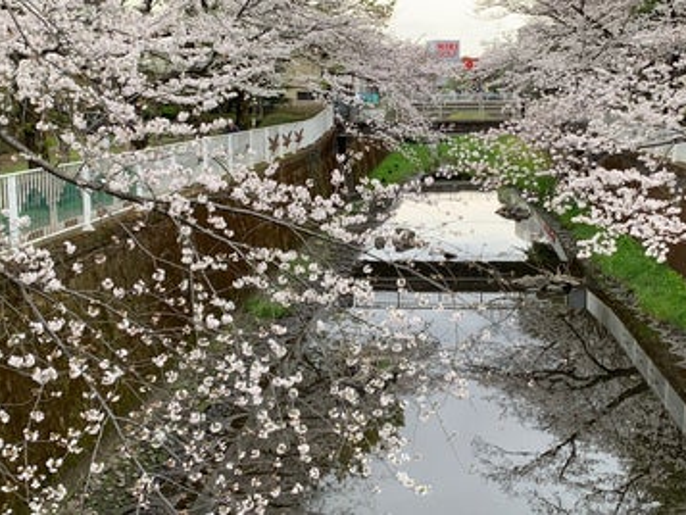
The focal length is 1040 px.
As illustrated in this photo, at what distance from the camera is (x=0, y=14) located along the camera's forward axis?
26.4ft

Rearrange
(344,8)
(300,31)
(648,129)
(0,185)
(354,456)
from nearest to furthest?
(0,185) → (354,456) → (648,129) → (300,31) → (344,8)

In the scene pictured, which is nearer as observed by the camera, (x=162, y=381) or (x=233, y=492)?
(x=233, y=492)

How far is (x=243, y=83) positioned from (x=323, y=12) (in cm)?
640

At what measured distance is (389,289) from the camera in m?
23.3

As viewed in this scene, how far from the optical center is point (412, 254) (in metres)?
26.7

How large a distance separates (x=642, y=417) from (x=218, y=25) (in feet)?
35.4

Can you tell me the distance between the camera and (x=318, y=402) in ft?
46.6

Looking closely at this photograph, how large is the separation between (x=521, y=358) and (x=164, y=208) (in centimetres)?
1346

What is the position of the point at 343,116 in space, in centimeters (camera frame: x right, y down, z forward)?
(2, -602, 4424)

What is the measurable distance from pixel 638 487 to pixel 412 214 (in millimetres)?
25328

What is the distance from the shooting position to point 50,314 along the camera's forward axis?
10278mm

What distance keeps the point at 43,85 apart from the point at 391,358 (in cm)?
821

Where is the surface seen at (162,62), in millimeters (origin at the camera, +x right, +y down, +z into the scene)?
(-3774, -4092, 22002)

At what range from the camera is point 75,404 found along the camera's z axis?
10.8m

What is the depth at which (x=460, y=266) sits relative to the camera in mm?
25834

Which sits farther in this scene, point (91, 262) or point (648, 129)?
point (648, 129)

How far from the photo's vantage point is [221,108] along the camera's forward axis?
34036 millimetres

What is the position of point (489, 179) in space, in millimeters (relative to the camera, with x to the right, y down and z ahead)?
(3873, -2063, 27247)

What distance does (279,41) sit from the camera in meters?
24.2

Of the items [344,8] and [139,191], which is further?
[344,8]

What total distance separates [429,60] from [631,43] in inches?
1343

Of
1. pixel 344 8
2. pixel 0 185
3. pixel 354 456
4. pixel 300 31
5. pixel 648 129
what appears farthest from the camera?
pixel 344 8
